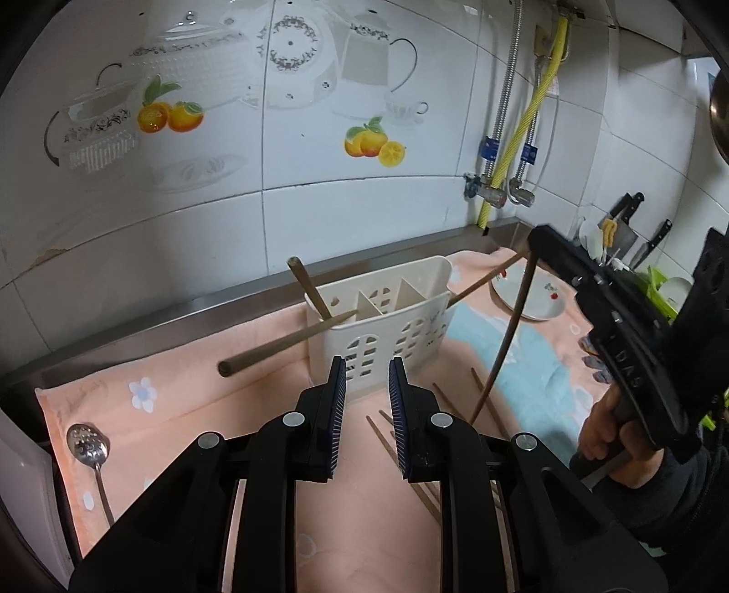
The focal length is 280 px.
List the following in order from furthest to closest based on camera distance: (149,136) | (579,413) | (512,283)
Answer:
1. (512,283)
2. (579,413)
3. (149,136)

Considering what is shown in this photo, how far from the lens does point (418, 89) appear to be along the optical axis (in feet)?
0.98

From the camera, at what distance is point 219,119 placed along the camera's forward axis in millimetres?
197

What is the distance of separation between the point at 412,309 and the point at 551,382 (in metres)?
0.31

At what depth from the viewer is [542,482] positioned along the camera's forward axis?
47mm

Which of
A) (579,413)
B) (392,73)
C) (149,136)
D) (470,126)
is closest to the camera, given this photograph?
(149,136)

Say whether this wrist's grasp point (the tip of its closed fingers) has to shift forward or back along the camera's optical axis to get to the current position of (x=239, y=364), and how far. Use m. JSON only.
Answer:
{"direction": "back", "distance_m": 0.027}

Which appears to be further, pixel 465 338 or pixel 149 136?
pixel 465 338

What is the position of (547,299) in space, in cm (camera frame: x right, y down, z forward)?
(40.7, 1.0, 54.0)

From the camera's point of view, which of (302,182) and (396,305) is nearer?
(302,182)

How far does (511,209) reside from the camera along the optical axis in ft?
2.10

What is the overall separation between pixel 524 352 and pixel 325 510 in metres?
0.40

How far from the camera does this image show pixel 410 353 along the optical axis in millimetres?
341

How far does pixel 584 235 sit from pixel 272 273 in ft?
2.49

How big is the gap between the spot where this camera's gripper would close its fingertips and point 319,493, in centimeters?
20.5

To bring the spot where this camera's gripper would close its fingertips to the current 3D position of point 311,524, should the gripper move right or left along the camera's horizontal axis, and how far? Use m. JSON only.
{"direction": "left", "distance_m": 0.055}

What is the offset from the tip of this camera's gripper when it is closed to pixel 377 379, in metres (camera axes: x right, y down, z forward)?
(0.012, 0.068, 0.200)

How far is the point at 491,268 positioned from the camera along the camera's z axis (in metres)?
0.59

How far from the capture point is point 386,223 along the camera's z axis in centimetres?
40.9

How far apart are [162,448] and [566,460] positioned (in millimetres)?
520

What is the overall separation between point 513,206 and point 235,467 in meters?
0.78

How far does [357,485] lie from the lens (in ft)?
0.81

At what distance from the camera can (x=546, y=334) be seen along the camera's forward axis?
0.47 m

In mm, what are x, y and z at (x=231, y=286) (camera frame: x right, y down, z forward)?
(-162, -10, 309)

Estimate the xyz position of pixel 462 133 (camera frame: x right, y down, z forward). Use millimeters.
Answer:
(159, -268, 392)

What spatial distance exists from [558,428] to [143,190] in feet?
1.91

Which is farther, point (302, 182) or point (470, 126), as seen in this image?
point (470, 126)
